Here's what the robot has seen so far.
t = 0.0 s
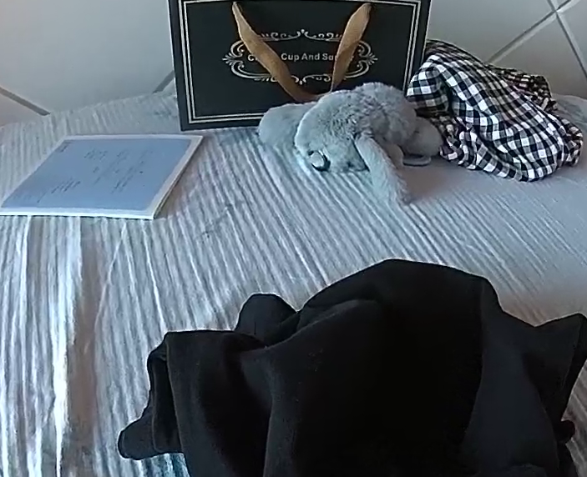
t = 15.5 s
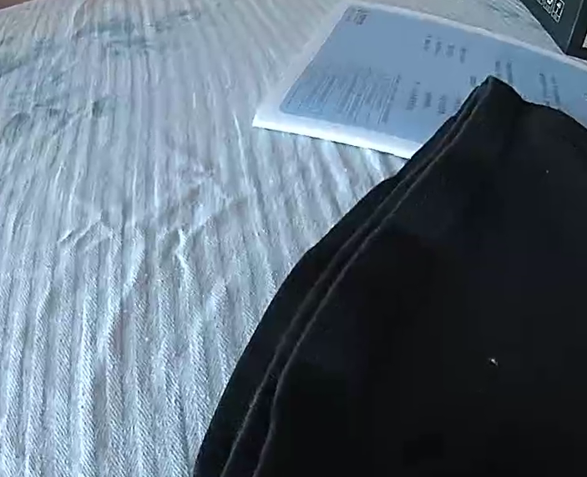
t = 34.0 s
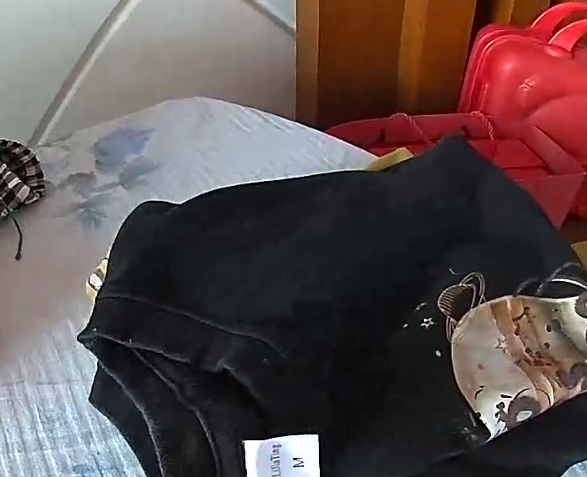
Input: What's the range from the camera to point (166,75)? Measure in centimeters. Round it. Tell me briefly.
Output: Maybe 65 centimetres.
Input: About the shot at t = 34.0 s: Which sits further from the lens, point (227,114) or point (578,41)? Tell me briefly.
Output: I'd go with point (578,41).
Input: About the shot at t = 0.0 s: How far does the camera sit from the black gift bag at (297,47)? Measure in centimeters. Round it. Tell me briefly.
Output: Roughly 55 centimetres.
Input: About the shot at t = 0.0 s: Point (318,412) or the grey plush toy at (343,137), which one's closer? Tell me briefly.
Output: Point (318,412) is nearer.
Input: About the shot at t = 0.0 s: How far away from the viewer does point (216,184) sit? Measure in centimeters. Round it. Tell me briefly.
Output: Roughly 51 centimetres from the viewpoint.
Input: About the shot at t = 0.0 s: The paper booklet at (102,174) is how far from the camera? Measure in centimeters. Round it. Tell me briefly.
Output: That's 52 centimetres.
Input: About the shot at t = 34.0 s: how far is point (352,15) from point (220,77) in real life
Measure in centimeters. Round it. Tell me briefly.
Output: That's roughly 20 centimetres.
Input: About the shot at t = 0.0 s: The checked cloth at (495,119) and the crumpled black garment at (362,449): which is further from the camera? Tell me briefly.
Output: It would be the checked cloth.
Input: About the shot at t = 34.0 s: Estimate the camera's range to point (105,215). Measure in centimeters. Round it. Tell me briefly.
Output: Approximately 34 centimetres.
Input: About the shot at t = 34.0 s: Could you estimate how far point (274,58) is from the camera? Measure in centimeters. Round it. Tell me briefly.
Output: Point (274,58) sits about 69 centimetres away.
